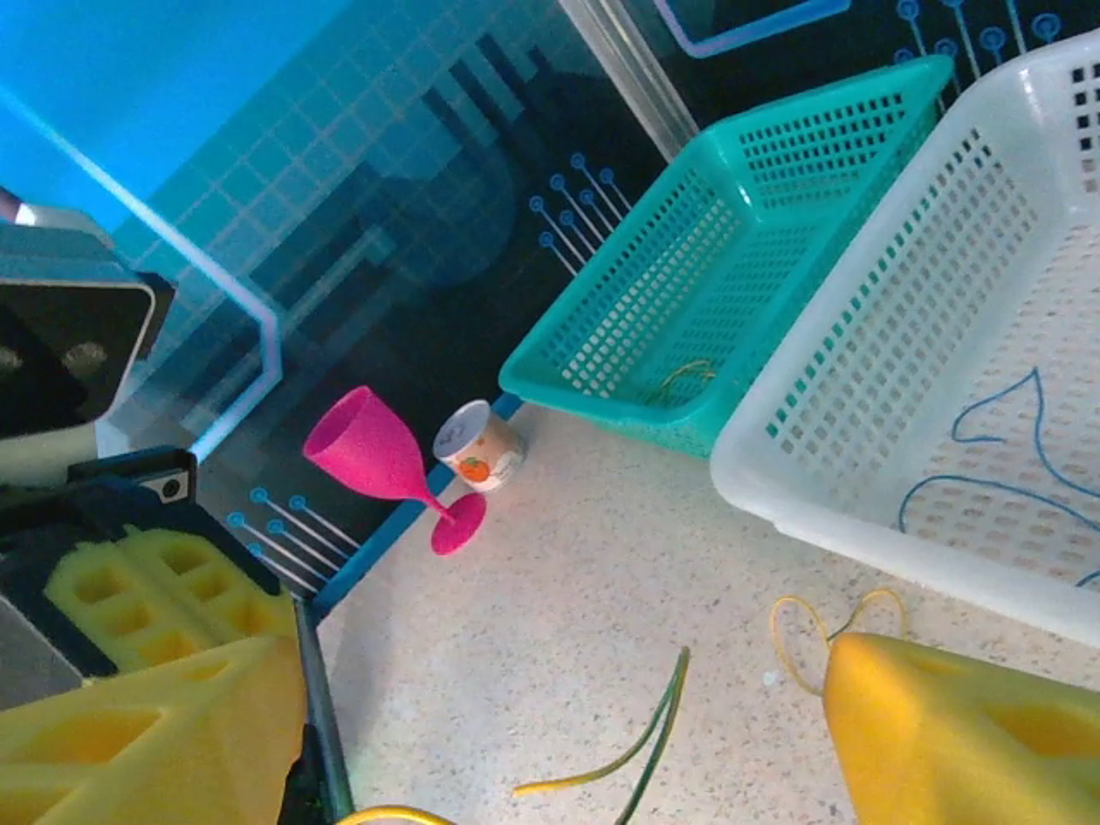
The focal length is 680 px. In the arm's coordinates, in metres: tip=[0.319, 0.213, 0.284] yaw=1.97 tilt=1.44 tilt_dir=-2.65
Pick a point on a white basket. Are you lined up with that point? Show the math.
White basket: pixel (965, 291)
Going straight down, the gripper lands: below the image
Offset right in the image ≈ 0.146 m
Offset up in the image ≈ 0.321 m
Image right, in the arm's axes = (cos(yaw), sin(yaw)) = (cos(1.97), sin(1.97)) = (-0.389, 0.921)
Image up, in the arm's axes = (-sin(yaw), cos(yaw)) = (-0.921, -0.389)
Move = offset right × image right + offset up × image up = 0.146 × (-0.389, 0.921) + 0.321 × (-0.921, -0.389) = (-0.352, 0.010) m
Target = tip + move = (0.319, 0.213) + (-0.352, 0.010) = (-0.033, 0.223) m
Length of the move = √((-0.352)² + 0.010²) = 0.352 m
Lined up (within 0.02 m)? 0.352 ≥ 0.02, so no
